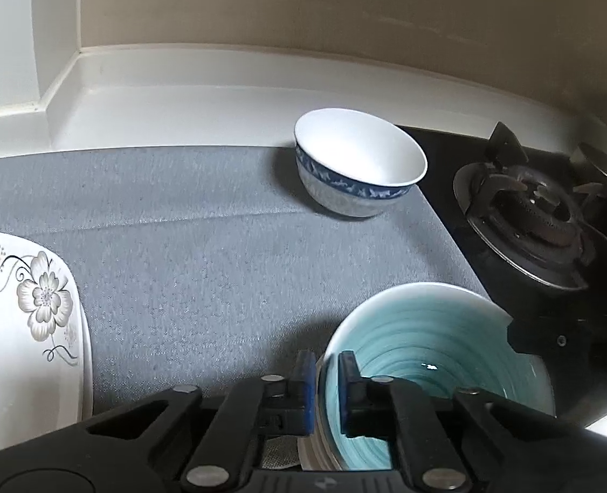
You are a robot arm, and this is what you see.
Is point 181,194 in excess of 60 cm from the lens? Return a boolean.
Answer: False
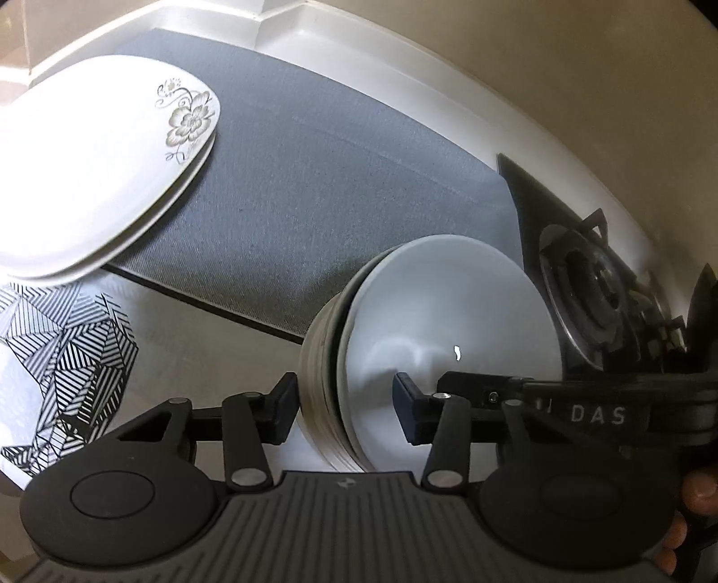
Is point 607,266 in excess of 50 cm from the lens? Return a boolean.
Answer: False
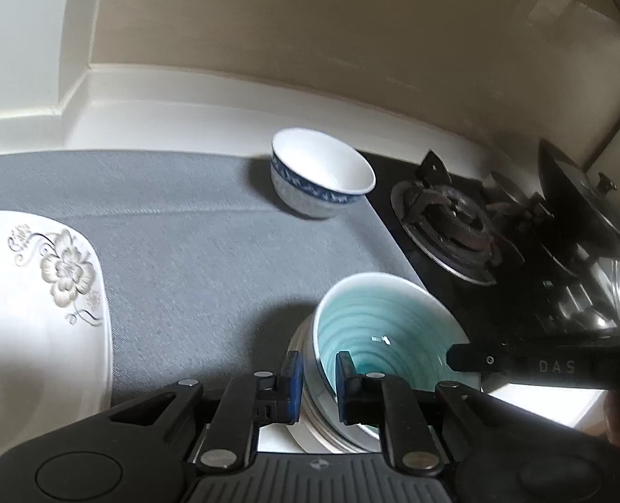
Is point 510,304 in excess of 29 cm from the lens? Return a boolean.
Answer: True
